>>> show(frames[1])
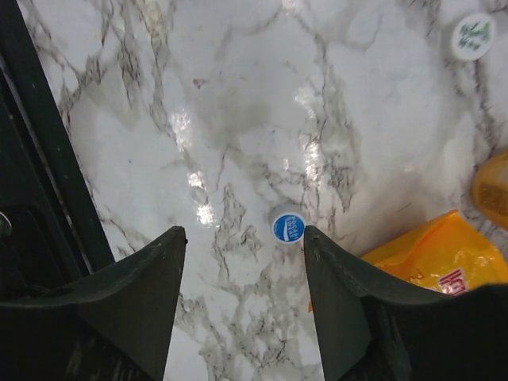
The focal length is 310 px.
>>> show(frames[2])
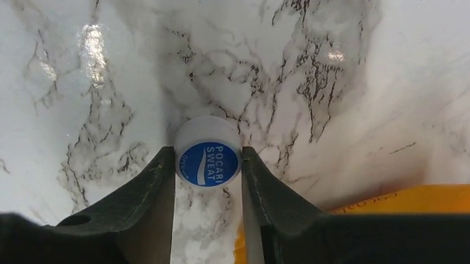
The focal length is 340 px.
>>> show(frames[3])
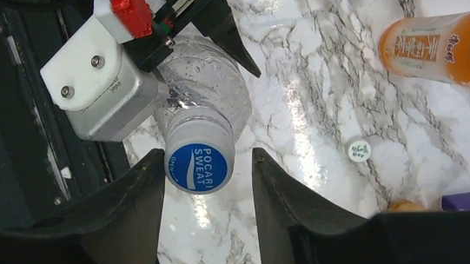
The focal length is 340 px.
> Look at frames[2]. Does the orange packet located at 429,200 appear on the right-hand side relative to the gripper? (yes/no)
Yes.
